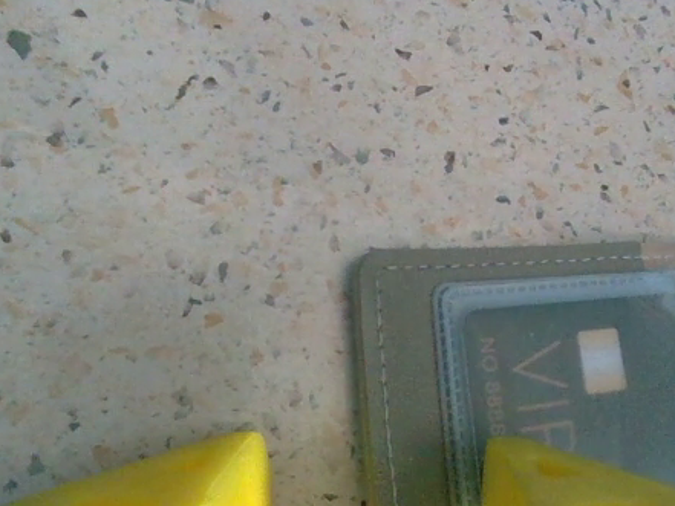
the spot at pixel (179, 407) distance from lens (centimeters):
9.1
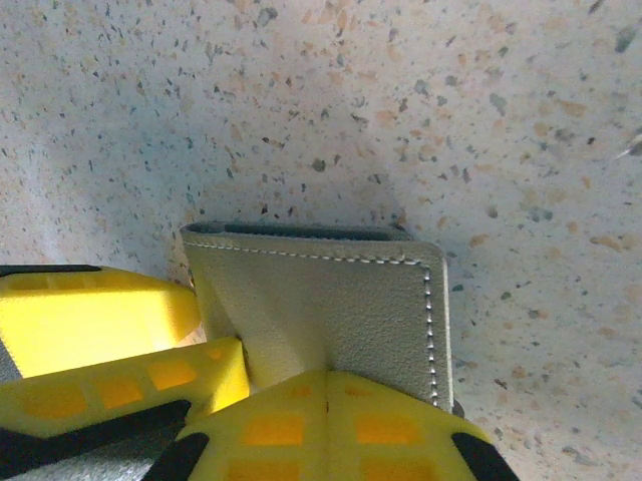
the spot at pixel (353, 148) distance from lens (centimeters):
9.1
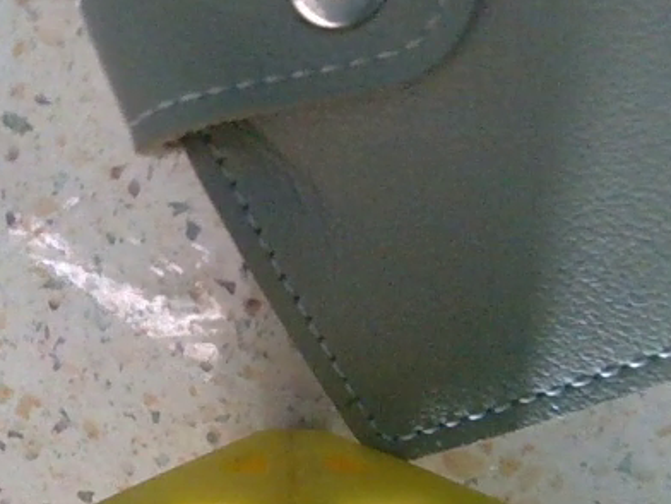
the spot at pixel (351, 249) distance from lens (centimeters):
8.0
